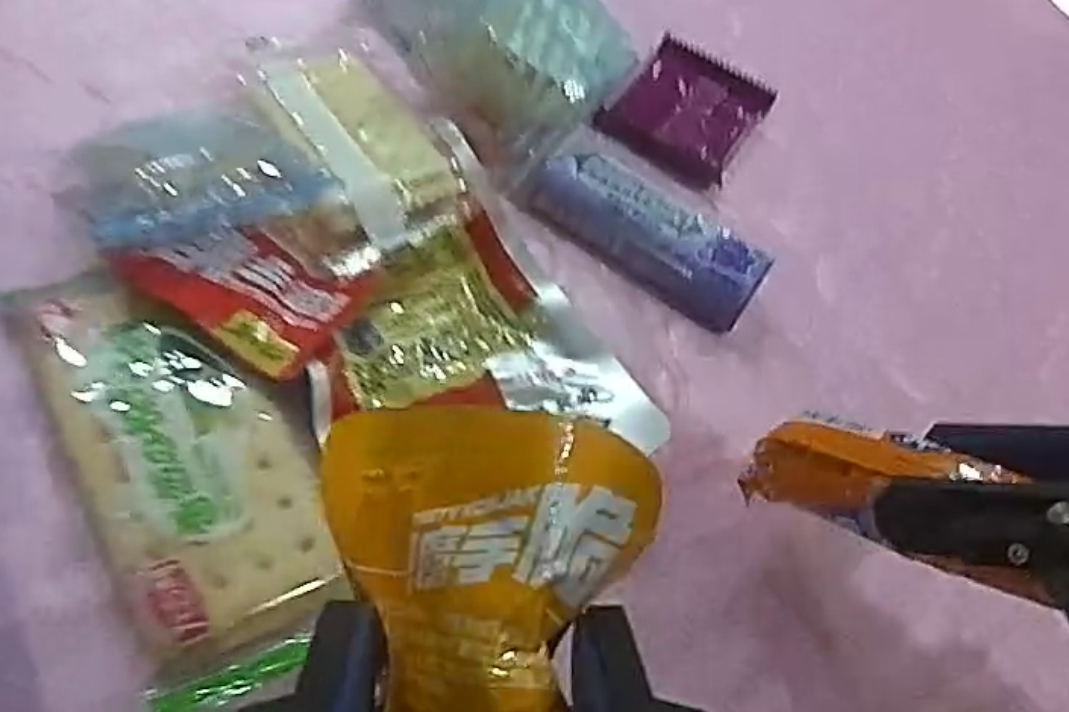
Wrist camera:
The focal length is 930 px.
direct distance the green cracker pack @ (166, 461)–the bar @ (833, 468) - 15.1 cm
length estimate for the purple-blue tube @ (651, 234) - 7.4 cm
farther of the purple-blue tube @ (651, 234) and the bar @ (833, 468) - The purple-blue tube
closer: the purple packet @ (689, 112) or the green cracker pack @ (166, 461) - The green cracker pack
